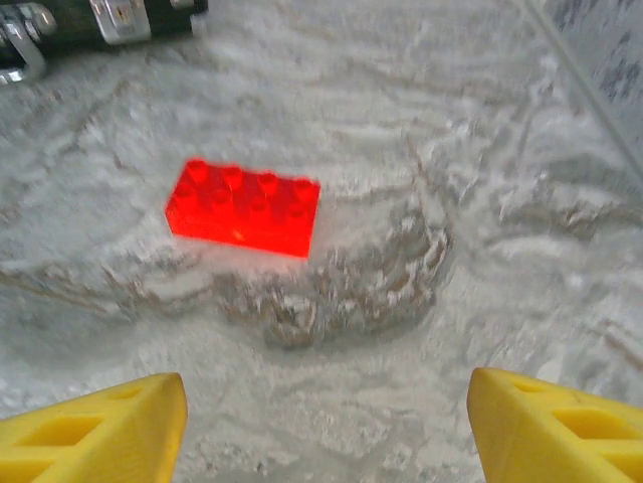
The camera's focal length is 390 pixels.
The range from the camera to the spot at pixel (x=431, y=216) is 204 millimetres.
The 3D distance between the spot at pixel (x=574, y=108) and the spot at pixel (x=431, y=216) comes to 158 millimetres.
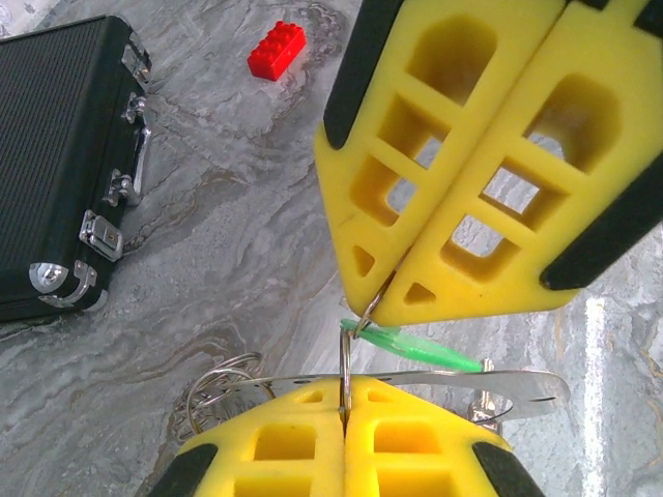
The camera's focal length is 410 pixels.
The range from the camera to the spot at pixel (x=279, y=164) is 365 millimetres.
The 3D distance between the spot at pixel (x=279, y=164) and the spot at pixel (x=116, y=169) comes to 139 millimetres.
